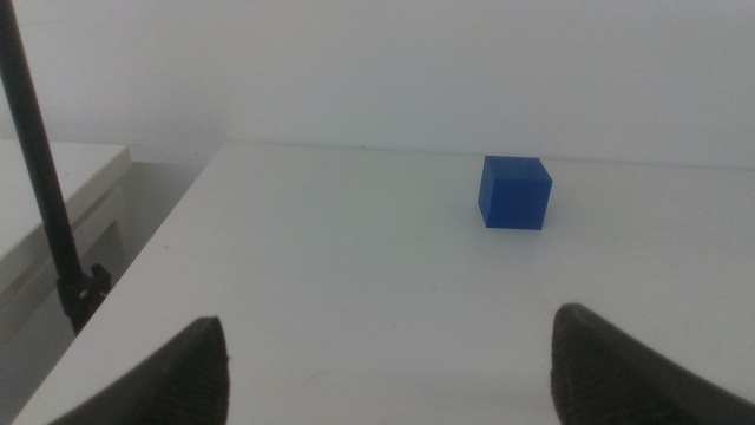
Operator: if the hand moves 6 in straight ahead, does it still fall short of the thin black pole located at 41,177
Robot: Yes
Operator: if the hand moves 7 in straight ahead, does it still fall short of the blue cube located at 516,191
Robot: Yes
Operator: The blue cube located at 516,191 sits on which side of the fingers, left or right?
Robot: Right
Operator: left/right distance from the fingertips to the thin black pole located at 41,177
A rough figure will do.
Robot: Left by 11 in
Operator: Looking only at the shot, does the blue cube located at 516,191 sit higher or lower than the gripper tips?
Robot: Higher
